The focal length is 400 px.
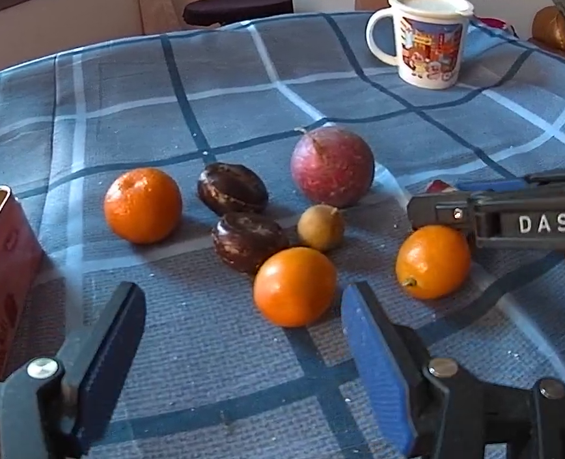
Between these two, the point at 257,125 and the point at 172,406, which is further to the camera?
the point at 257,125

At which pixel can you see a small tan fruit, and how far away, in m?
[320,228], 0.208 m

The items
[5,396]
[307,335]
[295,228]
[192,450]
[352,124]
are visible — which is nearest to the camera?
[5,396]

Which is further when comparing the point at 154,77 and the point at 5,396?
the point at 154,77

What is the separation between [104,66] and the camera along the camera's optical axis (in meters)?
0.37

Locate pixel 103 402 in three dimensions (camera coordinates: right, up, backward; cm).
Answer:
(-3.9, -4.0, -7.8)

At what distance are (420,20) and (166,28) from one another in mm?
2171

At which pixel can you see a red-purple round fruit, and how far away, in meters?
(332, 166), 0.222 meters

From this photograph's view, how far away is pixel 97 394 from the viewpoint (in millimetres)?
75

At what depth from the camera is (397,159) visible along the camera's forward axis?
287mm

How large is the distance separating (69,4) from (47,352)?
1.86 metres

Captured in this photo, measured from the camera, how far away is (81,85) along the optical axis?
0.36 m

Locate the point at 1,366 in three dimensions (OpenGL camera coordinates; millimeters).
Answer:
(-134, -72, -151)

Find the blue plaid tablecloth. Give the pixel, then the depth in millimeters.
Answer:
[228,446], 137 millimeters

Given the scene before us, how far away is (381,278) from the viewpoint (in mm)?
203

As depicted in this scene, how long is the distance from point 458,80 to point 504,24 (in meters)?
1.66

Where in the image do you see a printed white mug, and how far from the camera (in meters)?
[429, 45], 0.369 meters

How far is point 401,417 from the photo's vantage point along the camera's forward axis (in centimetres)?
7.2

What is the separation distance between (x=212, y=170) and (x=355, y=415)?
0.510 feet

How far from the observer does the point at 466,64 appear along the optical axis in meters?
0.42

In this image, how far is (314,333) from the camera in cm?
18.0
